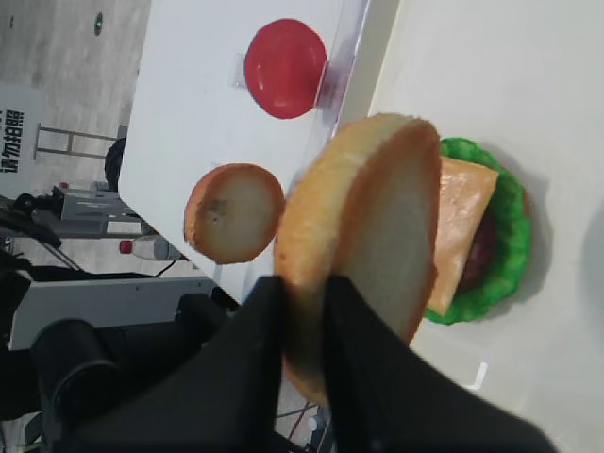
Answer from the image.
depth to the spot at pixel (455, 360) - 0.31m
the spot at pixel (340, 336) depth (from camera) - 0.09m
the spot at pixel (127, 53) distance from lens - 2.76m
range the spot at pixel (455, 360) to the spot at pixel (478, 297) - 0.06m
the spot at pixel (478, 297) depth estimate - 0.28m
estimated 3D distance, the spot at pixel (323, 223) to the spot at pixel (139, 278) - 1.01m
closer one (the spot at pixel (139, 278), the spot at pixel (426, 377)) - The spot at pixel (426, 377)
